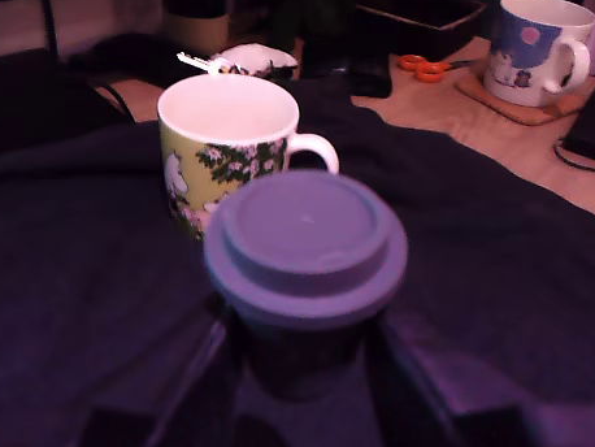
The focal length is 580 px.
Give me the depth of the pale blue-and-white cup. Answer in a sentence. By my estimate, the pale blue-and-white cup is 51.0 centimeters from the camera.
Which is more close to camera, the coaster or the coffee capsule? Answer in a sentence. Of the coaster and the coffee capsule, nearest the camera position is the coffee capsule.
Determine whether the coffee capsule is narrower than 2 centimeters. No
